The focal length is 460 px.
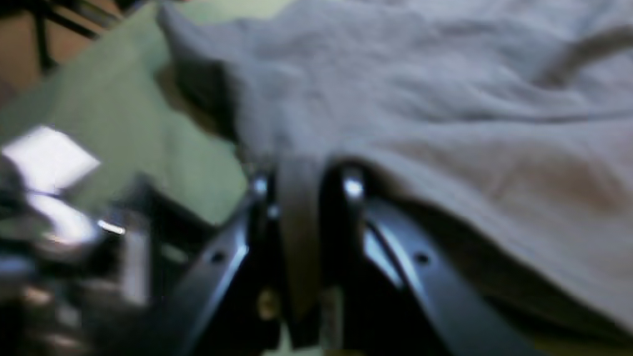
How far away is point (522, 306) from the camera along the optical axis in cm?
23.3

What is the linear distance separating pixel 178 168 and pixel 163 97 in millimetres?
102

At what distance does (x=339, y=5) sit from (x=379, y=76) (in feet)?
0.342

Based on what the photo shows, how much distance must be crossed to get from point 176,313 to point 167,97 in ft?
1.388

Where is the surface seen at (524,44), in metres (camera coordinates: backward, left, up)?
(-0.403, -0.179, 0.114)

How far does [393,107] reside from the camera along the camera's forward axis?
38.8 cm

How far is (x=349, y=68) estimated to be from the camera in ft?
1.417

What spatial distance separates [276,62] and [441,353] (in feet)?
1.371

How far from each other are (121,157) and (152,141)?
0.031 metres

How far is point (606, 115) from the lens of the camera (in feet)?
1.108

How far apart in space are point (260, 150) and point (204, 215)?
0.226 feet

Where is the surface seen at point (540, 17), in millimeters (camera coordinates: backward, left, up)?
(-426, -203, 144)

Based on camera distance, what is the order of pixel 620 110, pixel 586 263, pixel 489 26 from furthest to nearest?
pixel 489 26
pixel 620 110
pixel 586 263

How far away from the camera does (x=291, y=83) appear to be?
430 millimetres

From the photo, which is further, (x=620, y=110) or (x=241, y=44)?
(x=241, y=44)

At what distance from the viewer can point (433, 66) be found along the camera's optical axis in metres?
0.412

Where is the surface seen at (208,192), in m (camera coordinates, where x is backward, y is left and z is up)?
(-0.374, 0.088, -0.012)

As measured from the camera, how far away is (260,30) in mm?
480

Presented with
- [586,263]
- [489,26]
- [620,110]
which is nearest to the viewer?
[586,263]

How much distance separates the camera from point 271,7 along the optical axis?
0.534 m

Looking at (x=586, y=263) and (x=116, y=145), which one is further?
(x=116, y=145)

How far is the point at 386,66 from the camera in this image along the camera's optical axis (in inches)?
16.69
